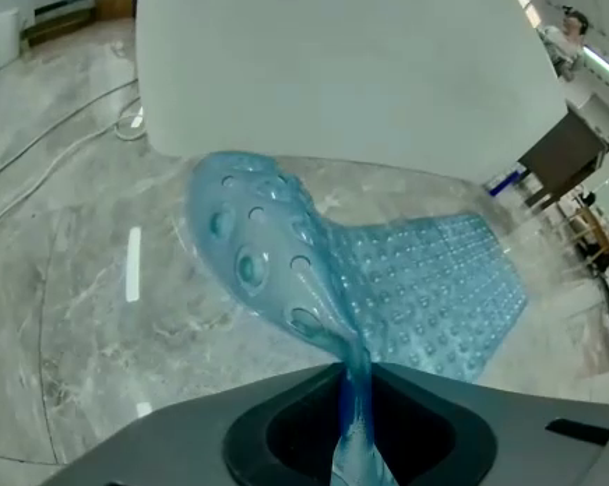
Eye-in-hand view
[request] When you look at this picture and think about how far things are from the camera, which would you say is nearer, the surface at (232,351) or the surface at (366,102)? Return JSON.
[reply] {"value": "surface at (232,351)"}
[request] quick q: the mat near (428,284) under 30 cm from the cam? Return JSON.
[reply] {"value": false}
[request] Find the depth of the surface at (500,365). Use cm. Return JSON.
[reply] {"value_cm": 32.3}
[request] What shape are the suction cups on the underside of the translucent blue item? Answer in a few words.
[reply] Round
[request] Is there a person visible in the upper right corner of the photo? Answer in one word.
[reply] Yes
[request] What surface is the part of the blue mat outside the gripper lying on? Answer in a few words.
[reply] The grey marbled floor
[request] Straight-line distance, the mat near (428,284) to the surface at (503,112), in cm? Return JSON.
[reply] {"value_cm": 64.6}
